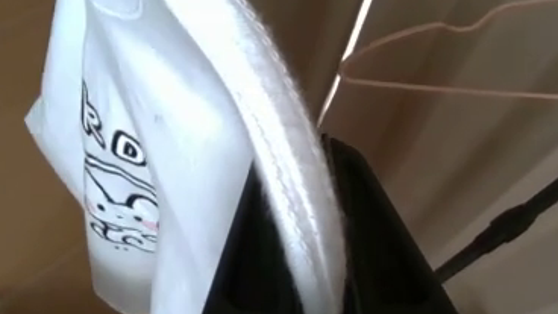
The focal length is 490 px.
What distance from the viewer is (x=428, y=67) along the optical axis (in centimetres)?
93.2

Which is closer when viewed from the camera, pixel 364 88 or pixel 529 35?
pixel 529 35

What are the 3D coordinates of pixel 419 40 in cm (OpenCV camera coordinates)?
(25.5, -21.4, 90.7)

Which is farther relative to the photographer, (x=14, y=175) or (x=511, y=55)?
(x=14, y=175)

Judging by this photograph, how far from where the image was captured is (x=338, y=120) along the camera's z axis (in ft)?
3.87

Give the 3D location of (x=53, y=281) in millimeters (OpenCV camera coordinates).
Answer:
(-583, 321, 1226)

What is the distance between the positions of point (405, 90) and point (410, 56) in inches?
3.22

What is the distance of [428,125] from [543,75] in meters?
0.28

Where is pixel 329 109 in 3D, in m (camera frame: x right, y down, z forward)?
(0.119, -0.112, 1.178)

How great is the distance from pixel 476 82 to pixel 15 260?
1.16 meters

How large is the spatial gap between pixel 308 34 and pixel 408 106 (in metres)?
0.27

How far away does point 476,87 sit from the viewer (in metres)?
0.87

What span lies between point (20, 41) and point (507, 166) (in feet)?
4.98

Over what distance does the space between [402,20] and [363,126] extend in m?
0.31

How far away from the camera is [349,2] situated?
0.95 m

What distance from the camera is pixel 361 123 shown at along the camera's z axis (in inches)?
45.15

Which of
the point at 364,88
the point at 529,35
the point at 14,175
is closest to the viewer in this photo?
the point at 529,35

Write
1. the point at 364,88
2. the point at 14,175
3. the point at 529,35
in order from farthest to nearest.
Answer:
the point at 14,175 > the point at 364,88 > the point at 529,35

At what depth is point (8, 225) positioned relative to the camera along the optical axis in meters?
1.28

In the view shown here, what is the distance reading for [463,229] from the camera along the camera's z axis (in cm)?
105.4

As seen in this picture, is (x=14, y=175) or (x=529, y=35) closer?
(x=529, y=35)

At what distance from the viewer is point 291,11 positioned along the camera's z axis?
3.541 feet

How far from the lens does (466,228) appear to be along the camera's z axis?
1.04 metres
